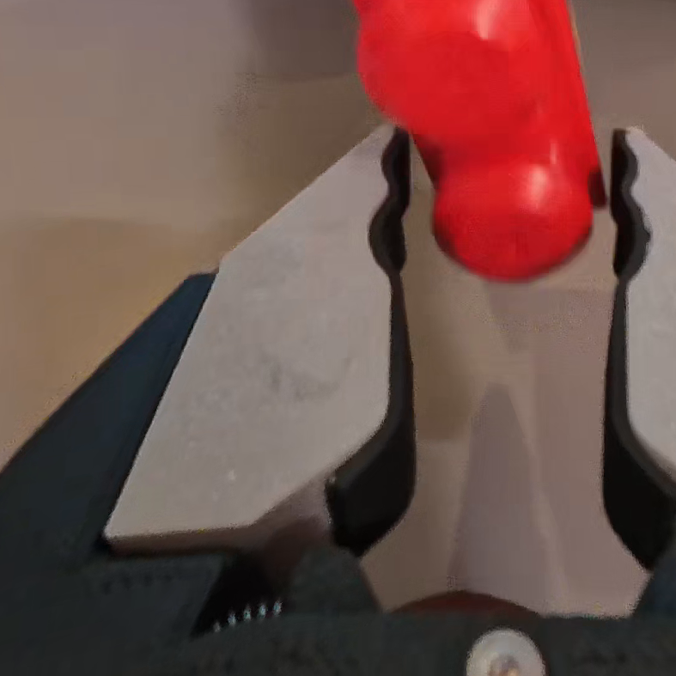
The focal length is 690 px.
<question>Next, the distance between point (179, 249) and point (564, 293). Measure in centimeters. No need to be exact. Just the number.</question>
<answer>13</answer>
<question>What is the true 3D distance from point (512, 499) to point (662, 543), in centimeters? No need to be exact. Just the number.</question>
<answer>13</answer>
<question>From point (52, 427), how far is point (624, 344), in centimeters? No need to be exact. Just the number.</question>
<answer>6</answer>
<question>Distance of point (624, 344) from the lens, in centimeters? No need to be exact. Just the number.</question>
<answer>8</answer>
